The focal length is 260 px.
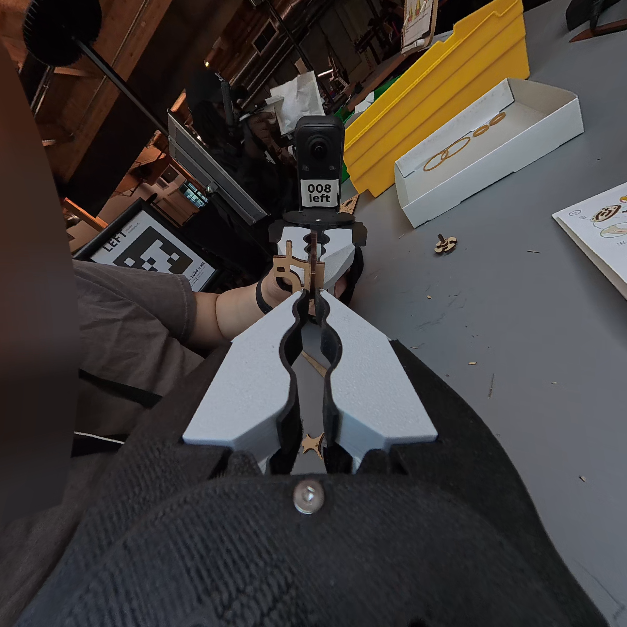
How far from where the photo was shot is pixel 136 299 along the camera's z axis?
39.2 cm

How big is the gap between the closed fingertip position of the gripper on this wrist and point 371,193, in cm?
45.9

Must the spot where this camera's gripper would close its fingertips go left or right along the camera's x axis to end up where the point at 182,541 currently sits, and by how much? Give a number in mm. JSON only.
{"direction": "left", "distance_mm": 21}

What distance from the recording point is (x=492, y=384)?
0.547 feet

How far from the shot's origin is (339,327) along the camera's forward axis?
10.2cm

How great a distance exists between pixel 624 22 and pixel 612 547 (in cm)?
55.2

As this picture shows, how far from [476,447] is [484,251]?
23.0 centimetres

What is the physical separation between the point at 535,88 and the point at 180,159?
32.20 inches

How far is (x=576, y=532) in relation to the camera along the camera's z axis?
0.110m

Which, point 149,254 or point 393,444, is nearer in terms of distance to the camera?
point 393,444

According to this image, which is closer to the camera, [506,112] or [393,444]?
[393,444]

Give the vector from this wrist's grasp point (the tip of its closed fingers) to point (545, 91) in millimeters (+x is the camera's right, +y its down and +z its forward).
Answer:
(253, -228, 132)

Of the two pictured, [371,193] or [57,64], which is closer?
[371,193]

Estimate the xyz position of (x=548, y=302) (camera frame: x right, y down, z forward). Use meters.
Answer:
(0.156, -0.007, 0.175)

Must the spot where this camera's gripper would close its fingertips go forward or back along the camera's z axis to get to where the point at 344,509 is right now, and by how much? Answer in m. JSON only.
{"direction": "back", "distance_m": 0.105}

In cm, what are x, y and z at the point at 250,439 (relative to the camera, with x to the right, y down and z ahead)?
(-1.6, 3.1, 6.5)

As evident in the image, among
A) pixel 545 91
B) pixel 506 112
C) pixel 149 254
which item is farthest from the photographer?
pixel 149 254

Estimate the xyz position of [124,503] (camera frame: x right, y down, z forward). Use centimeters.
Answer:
(-3.8, 3.8, 5.3)

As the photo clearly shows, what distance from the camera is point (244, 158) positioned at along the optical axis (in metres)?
1.096

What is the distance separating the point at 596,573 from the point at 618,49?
0.490 metres

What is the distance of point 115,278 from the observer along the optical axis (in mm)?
384

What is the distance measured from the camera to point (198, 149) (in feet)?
2.163

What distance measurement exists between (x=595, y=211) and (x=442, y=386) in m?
0.214

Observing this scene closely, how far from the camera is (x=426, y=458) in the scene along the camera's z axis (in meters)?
0.060

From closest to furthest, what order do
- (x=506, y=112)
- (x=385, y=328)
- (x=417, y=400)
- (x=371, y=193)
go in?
(x=417, y=400), (x=385, y=328), (x=506, y=112), (x=371, y=193)

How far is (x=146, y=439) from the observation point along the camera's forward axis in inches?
2.52

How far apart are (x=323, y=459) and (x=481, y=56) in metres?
0.549
